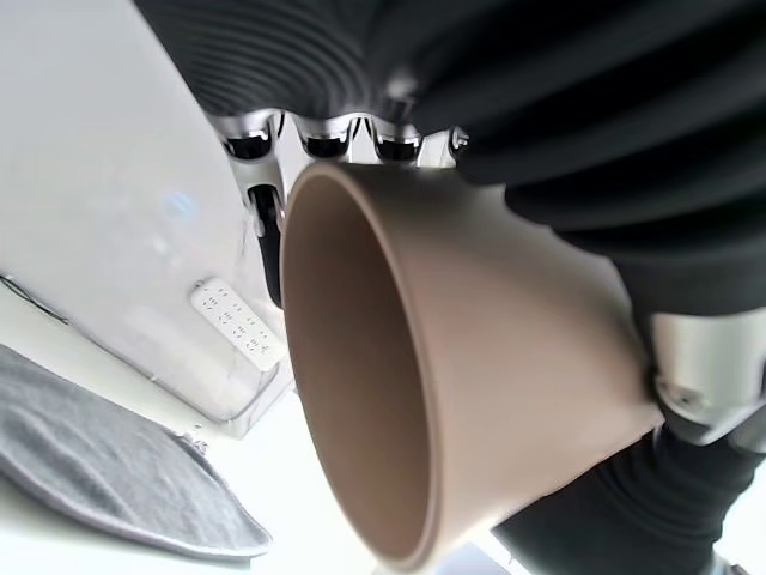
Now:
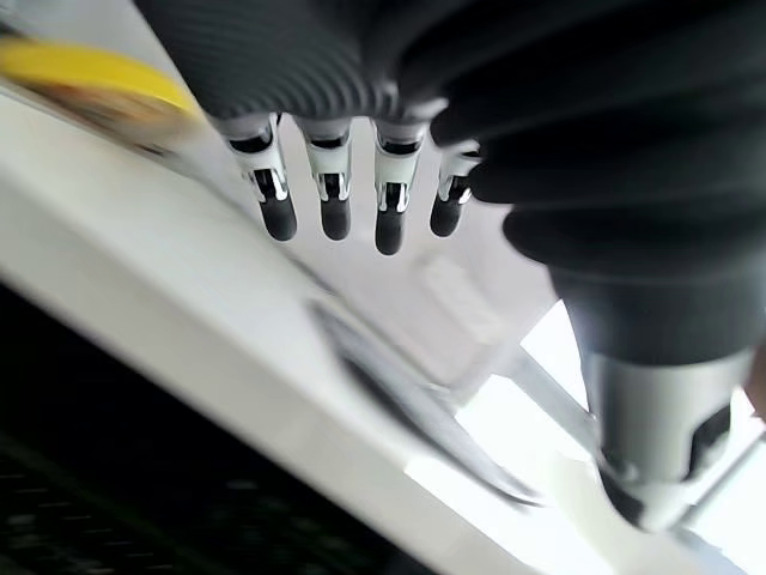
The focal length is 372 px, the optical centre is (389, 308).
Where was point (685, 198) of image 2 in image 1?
on the gripper
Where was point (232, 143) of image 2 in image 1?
on the gripper
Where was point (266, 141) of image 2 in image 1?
on the gripper
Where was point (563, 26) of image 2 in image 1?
on the gripper
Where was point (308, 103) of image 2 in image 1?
on the gripper
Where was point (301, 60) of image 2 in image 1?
on the gripper
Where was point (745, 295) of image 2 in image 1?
moved
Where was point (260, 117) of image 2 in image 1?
on the gripper
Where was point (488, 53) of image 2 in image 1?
on the gripper
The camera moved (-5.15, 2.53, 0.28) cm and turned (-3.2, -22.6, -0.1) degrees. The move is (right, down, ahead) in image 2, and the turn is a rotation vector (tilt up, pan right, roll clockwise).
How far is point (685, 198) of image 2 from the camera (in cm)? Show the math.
Same point in image 1: it moves with the camera, so can't triangulate
Estimated depth ≈ 5.0 cm
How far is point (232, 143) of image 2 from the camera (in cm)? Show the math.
Same point in image 1: it moves with the camera, so can't triangulate
Estimated depth ≈ 10.5 cm
